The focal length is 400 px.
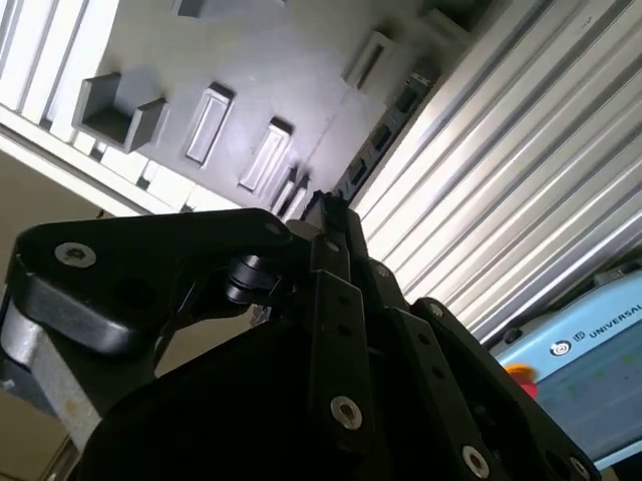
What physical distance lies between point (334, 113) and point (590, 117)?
0.19 meters

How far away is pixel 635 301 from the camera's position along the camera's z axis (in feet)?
1.02

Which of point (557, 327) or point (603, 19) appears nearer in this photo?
point (603, 19)

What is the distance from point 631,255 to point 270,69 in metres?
0.34

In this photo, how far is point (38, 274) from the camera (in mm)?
64

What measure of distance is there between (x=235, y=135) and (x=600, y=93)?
0.857 feet

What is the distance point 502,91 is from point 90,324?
11.67 inches

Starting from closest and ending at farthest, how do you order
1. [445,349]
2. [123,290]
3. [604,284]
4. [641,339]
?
[123,290] → [445,349] → [604,284] → [641,339]

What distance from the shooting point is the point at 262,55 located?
26.4 centimetres

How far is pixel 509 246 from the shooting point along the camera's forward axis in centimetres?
33.7

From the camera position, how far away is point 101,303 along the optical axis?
0.216ft

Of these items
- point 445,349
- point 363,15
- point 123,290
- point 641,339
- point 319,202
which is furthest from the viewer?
point 641,339

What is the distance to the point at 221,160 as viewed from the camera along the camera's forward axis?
0.977 feet

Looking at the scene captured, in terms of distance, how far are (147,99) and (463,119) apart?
0.23 metres

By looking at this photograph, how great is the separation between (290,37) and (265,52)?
0.063ft

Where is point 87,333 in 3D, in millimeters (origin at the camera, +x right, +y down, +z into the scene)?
(-38, 16, 65)

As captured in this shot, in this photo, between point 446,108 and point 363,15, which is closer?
point 363,15

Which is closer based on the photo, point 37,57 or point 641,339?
point 37,57

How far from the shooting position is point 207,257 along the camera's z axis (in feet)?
0.29

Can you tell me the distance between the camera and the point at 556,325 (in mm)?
326

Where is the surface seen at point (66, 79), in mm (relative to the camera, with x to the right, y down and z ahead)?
(-181, -115, 281)

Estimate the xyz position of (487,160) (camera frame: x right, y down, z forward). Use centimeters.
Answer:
(12.8, -6.0, 30.2)

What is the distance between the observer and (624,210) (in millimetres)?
318
